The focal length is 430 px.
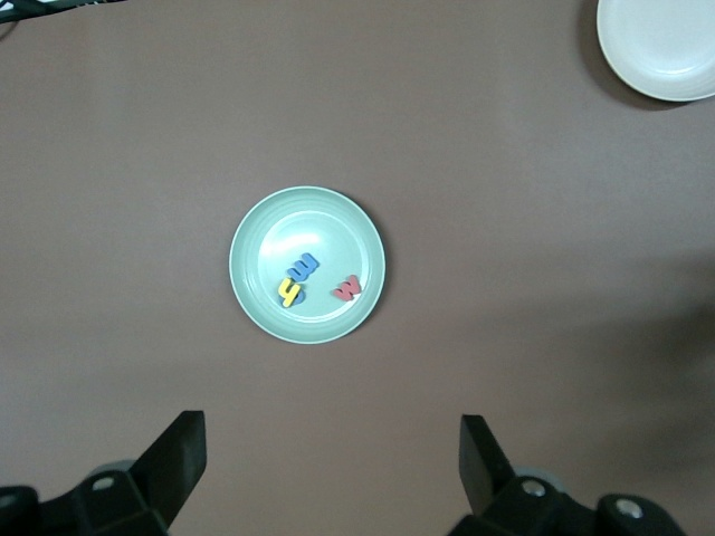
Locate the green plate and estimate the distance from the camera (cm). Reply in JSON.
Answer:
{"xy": [255, 228], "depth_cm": 56.0}

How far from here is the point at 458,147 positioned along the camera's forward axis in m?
0.544

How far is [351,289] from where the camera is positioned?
1.834 ft

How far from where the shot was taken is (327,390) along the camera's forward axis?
0.584m

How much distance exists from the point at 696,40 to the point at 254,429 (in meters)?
0.736

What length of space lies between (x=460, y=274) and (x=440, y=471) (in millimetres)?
269

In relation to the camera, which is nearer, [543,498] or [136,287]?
[543,498]

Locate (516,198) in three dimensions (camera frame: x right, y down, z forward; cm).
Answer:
(19.6, -9.4, 54.3)

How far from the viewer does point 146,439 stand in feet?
2.009

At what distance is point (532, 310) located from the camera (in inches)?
21.77

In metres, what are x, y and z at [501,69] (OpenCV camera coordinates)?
(0.173, -0.252, 0.533)

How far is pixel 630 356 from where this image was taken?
21.58 inches

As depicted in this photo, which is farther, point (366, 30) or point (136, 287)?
point (136, 287)

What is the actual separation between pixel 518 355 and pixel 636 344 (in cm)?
14.7

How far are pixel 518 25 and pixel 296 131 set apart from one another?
0.998ft

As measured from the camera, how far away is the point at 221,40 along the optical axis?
558 millimetres

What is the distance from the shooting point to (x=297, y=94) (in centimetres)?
55.5
